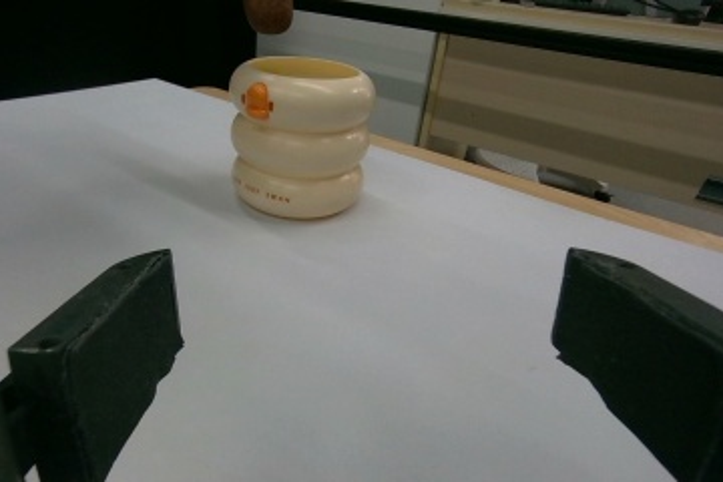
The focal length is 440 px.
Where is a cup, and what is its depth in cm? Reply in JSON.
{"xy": [302, 137], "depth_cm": 29.0}
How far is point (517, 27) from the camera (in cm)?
97.9
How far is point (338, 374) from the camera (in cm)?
20.3
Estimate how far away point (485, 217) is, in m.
0.355
